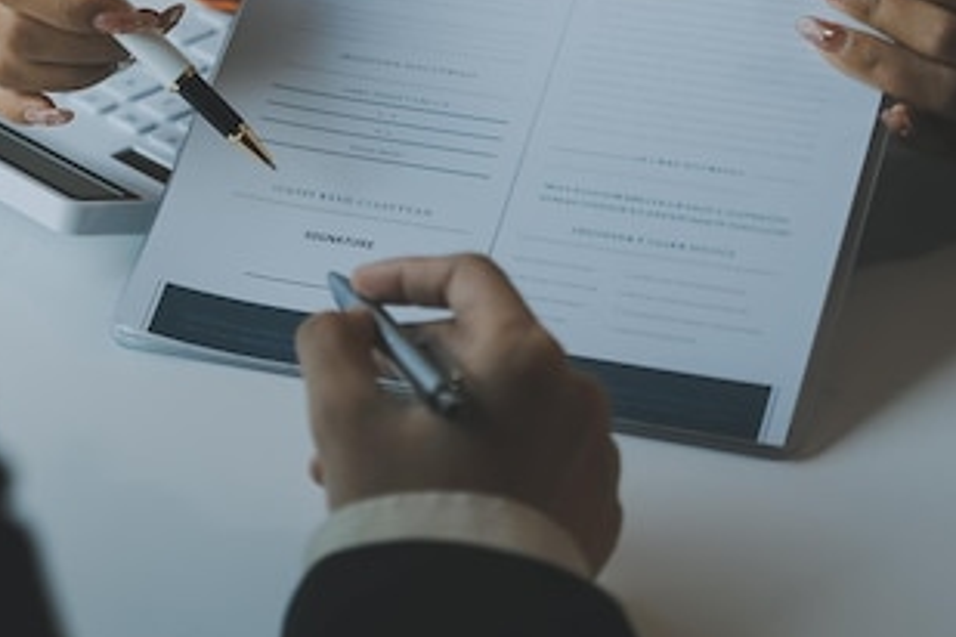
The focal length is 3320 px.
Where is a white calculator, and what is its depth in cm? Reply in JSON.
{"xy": [75, 153], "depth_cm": 122.5}
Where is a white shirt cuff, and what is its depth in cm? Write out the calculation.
Location: (450, 527)
Edges: (326, 517), (573, 539)
Apparent span = sqrt((573 - 326)**2 + (539 - 517)**2) = 248 px
True span ~ 7.1 cm
Depth = focal length * true span / apparent span = 3320 * 7.1 / 248 = 95.0 cm
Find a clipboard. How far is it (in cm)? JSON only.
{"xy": [580, 10], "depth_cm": 116.5}
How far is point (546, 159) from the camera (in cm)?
113.7
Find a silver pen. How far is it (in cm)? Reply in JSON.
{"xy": [140, 41], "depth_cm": 116.4}
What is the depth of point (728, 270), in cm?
110.4
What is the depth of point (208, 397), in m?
1.11
